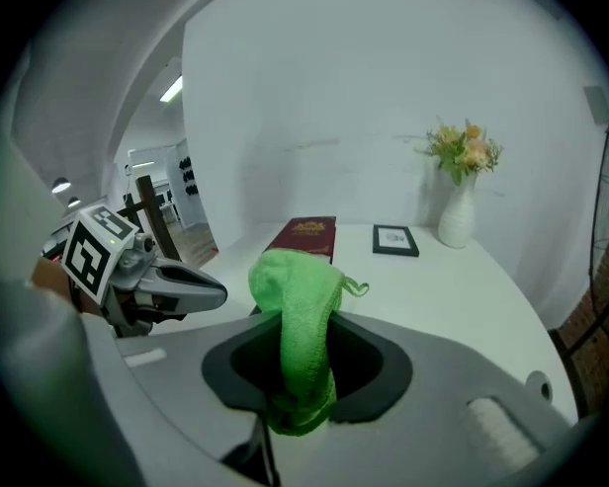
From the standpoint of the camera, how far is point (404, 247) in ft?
1.08

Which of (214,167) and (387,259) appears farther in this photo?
(214,167)

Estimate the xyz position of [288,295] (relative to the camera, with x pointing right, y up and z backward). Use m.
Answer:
(-0.011, -0.036, -0.099)

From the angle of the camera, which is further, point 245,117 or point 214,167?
point 214,167

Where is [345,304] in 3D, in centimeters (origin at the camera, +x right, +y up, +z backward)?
(6.7, -10.2, -23.2)

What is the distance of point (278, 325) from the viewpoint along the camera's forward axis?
0.287ft

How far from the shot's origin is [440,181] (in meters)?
0.34

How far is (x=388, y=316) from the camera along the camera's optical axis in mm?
198

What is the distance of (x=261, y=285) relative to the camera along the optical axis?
0.412 feet

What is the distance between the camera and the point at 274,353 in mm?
84

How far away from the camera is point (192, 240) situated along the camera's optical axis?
299.0 cm

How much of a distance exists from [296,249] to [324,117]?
1.399 feet

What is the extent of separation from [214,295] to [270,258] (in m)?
0.10

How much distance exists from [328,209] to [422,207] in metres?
0.33

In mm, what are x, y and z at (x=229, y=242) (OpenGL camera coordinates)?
(-428, 4, -808)

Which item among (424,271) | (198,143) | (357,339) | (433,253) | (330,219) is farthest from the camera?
(198,143)

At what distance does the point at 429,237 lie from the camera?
0.36 meters

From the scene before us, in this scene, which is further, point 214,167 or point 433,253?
point 214,167

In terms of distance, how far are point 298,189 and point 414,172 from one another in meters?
0.40

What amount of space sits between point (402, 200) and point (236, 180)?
664 mm

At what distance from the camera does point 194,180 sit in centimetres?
335.2

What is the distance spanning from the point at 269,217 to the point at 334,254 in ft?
1.23

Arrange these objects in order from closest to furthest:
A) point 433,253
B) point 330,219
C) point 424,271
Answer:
point 424,271, point 433,253, point 330,219
